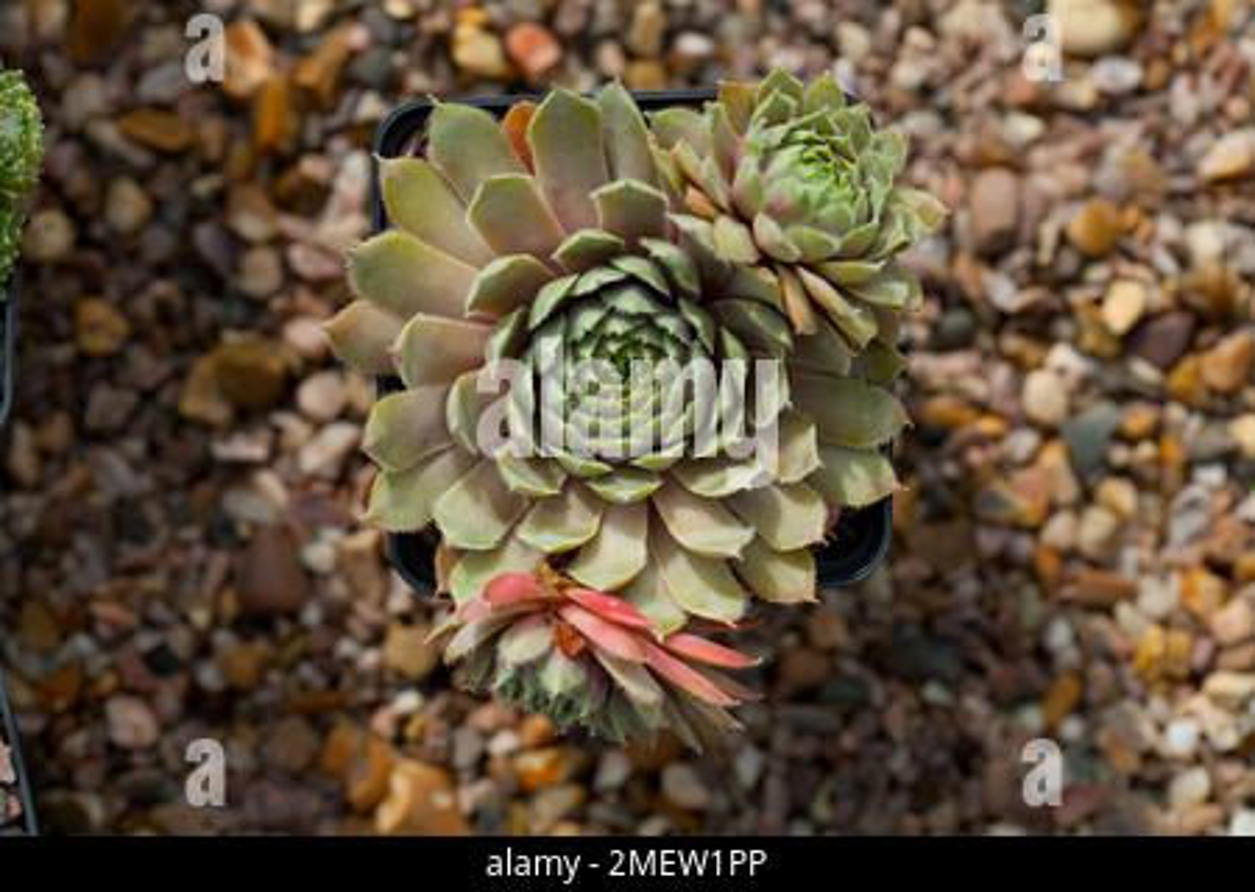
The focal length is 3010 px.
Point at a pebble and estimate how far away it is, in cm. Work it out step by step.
Position in the image: (994, 210)
Opposite edges: (991, 255), (999, 168)
Apparent size = √((999 − 991)² + (255 − 168)²) = 87 px
True size ≈ 1.8 cm
Depth = focal length × true size ÷ apparent size = 3010 × 1.8 ÷ 87 = 62.3 cm
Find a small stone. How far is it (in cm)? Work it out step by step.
Position in the image: (419, 804)
Opposite edges: (389, 793), (469, 829)
Apparent size = √((469 − 389)² + (829 − 793)²) = 88 px
True size ≈ 1.8 cm
Depth = focal length × true size ÷ apparent size = 3010 × 1.8 ÷ 88 = 61.6 cm
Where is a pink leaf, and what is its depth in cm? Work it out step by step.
Position in the image: (687, 675)
Opposite edges: (645, 650), (734, 703)
Apparent size = √((734 − 645)² + (703 − 650)²) = 104 px
True size ≈ 1.7 cm
Depth = focal length × true size ÷ apparent size = 3010 × 1.7 ÷ 104 = 49.2 cm
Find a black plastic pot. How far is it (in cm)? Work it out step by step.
Position in the image: (416, 547)
Opposite edges: (377, 146), (840, 586)
Apparent size = √((840 − 377)² + (586 − 146)²) = 639 px
True size ≈ 11.5 cm
Depth = focal length × true size ÷ apparent size = 3010 × 11.5 ÷ 639 = 54.2 cm
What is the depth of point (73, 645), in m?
0.601
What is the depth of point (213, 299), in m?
0.608
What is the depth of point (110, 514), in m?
0.604
